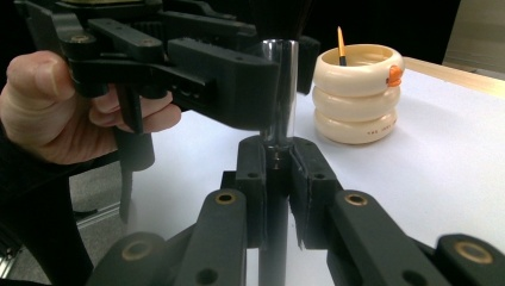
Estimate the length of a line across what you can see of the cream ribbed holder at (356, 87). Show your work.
Physical size ≈ 12.9 cm
Opposite edges: (347, 143), (363, 44)
Size in the image = √((363 − 347)² + (143 − 44)²) = 100 px
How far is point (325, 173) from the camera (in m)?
0.07
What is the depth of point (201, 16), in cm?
15.5
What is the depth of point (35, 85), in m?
0.13
